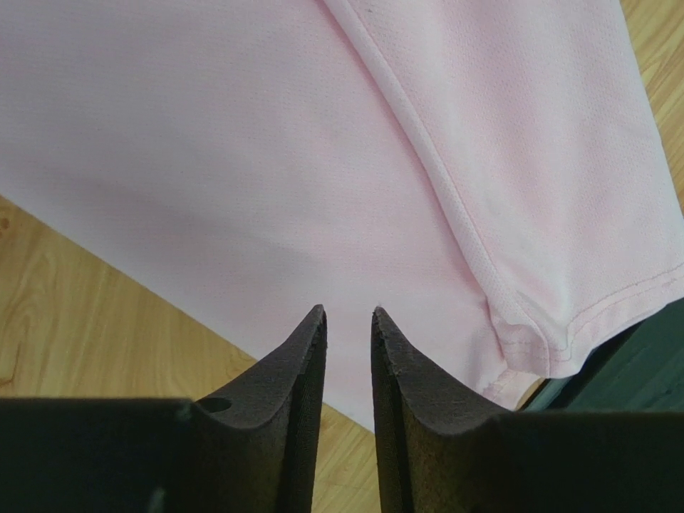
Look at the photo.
[request] Can you tell if the point at (478, 214) is more than 10cm away from the camera? Return a boolean.
[reply] True
[request] Tell me if the point at (556, 345) is beyond 13cm from the camera. Return a boolean.
[reply] True
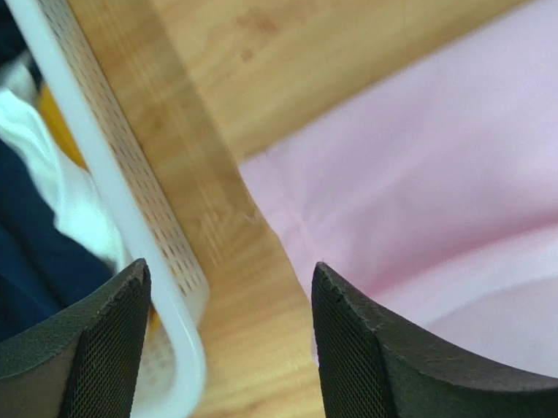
[request] Can you tell if the point at (77, 234) is more than 10cm away from the camera? Return a boolean.
[reply] True
[request] Tell me if the point at (326, 111) is beyond 70cm from the camera. Return a boolean.
[reply] False
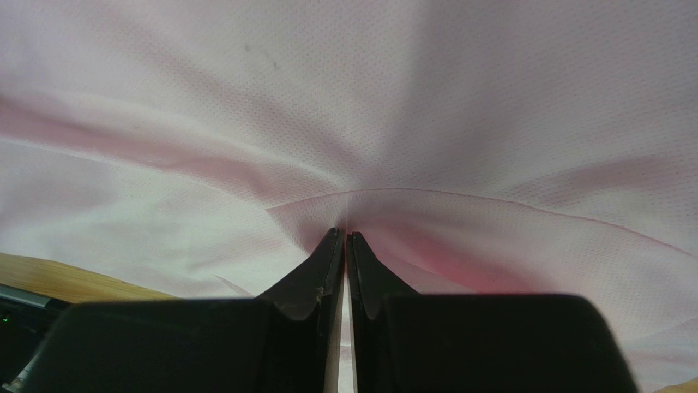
[request] Can you tell if the point at (584, 365) is more than 1.5cm away from the camera? Return a boolean.
[reply] True
[request] Tell me if the point at (216, 256) is beyond 8.6cm from the camera. Return a boolean.
[reply] True
